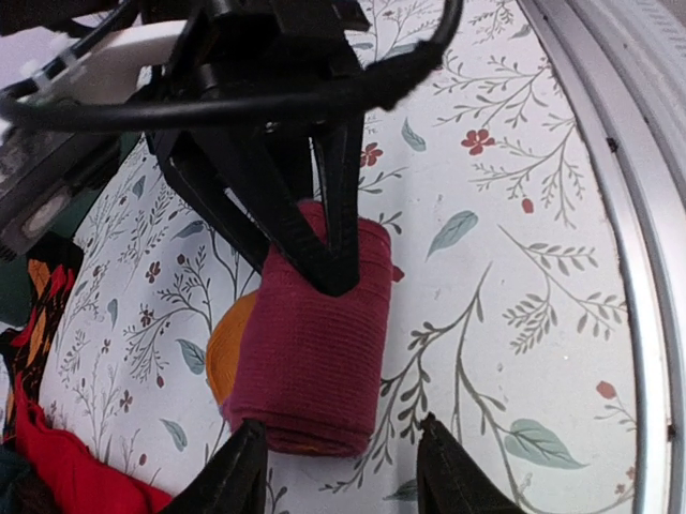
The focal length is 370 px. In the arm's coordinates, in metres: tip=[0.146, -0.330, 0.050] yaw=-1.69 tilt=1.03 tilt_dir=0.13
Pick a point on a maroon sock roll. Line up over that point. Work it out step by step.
Maroon sock roll: at (308, 374)
Going straight down, the gripper lands at: (361, 437)
Offset right in the image ~ -0.011 m
Offset up in the image ~ 0.019 m
Image right, in the arm's axes = (cos(yaw), sin(yaw)) = (cos(-1.69), sin(-1.69)) = (-0.119, -0.993)
Image up, in the arm's axes = (-sin(yaw), cos(yaw)) = (0.993, -0.119)
Move = offset right * image right + offset up * image up = -0.011 * (-0.119, -0.993) + 0.019 * (0.993, -0.119) = (0.020, 0.009) m
Target = tip + move = (0.146, -0.330) + (0.020, 0.009) = (0.166, -0.321) m
Distance to move = sqrt(0.020**2 + 0.009**2) = 0.022 m
Lined up already (within 0.02 m)? 0.022 >= 0.02, so no
